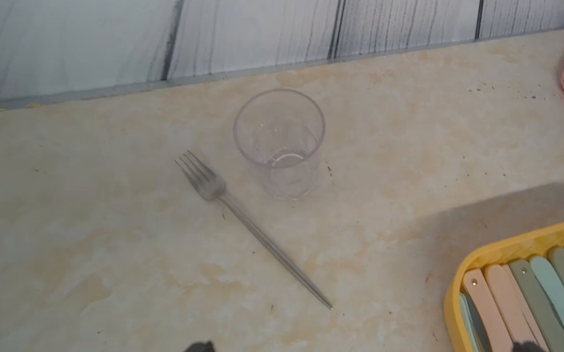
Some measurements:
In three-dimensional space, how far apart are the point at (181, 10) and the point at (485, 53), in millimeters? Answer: I'd say 420 millimeters.
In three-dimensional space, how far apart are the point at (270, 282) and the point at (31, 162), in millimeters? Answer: I'd say 300 millimeters.
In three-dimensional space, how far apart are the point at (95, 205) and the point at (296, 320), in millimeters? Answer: I'd say 241 millimeters.
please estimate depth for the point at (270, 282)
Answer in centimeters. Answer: About 33.5 centimeters.
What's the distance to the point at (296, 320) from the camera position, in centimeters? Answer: Close to 31.8 centimeters.
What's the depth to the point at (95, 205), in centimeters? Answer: I'd estimate 39.1 centimeters.
